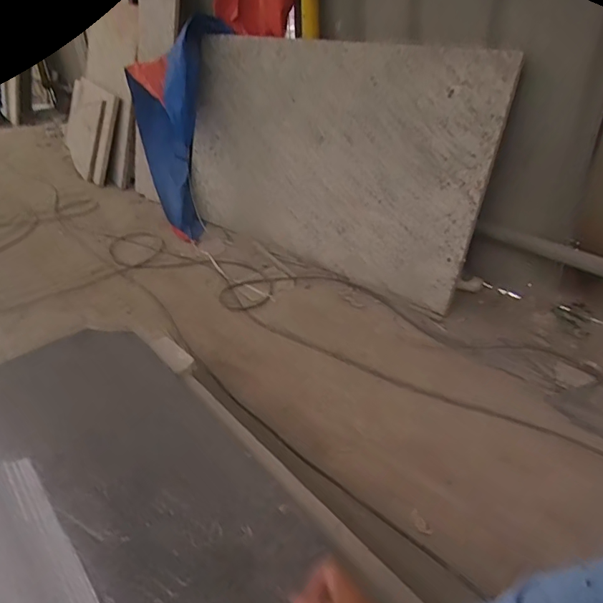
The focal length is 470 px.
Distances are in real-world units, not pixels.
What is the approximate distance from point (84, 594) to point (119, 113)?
2425mm

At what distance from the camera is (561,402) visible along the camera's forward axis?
1.205 meters

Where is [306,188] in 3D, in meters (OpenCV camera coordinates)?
(0.018, -0.424, 1.761)

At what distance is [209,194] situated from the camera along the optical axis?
7.195 ft

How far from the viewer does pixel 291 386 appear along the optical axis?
4.199ft

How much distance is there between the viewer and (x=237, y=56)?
1898mm

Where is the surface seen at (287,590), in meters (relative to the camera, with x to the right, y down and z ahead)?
(-0.020, 0.410, 0.664)

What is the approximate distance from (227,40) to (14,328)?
1.364 meters

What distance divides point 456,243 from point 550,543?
835 mm

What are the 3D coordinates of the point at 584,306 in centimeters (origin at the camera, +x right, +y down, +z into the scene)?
(88.5, 1.7, 146.4)

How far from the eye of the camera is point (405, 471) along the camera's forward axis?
1.045 meters

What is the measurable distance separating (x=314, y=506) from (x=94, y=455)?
0.425 metres

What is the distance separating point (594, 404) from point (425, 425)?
45.5cm

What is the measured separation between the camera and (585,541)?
2.992ft

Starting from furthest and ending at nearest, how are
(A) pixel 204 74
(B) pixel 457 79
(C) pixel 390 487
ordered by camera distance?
(A) pixel 204 74 > (B) pixel 457 79 > (C) pixel 390 487

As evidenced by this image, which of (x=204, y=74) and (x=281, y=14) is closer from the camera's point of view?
(x=281, y=14)

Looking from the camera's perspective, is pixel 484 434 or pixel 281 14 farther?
pixel 281 14

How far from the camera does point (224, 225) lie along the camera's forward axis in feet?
6.910

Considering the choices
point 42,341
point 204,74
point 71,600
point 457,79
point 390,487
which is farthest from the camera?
point 204,74

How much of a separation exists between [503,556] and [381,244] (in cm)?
99.8

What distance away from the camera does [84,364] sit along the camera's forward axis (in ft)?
3.501

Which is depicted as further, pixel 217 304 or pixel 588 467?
pixel 217 304

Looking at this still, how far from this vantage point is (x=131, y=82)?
2.155 meters
